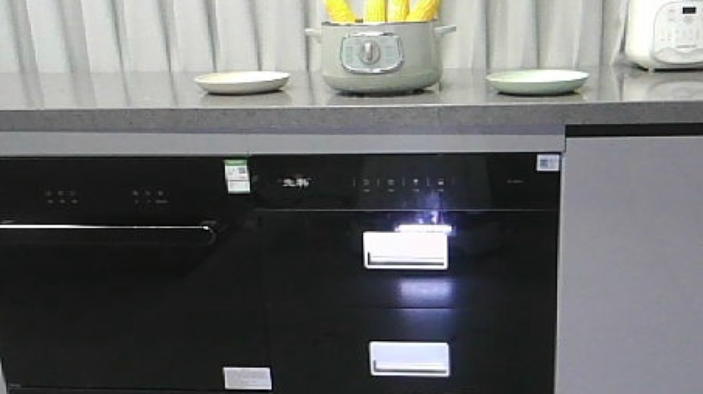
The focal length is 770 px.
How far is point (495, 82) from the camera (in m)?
1.46
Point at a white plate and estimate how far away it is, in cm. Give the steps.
Pixel: (536, 79)
Opposite edges: (488, 82), (584, 82)
Size in the image = 584 - 488 = 96 px
True size: about 17.8 cm
Depth = focal length * true size / size in the image = 770 * 17.8 / 96 = 142.8 cm
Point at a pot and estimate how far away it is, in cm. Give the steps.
Pixel: (388, 56)
Opposite edges: (322, 58), (439, 58)
Size in the image = 439 - 322 = 117 px
True size: about 22.9 cm
Depth = focal length * true size / size in the image = 770 * 22.9 / 117 = 150.7 cm
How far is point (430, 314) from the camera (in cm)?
152.9
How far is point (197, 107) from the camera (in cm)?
142.2
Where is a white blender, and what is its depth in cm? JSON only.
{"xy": [674, 28], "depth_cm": 168.2}
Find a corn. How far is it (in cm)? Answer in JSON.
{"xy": [425, 6], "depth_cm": 152.0}
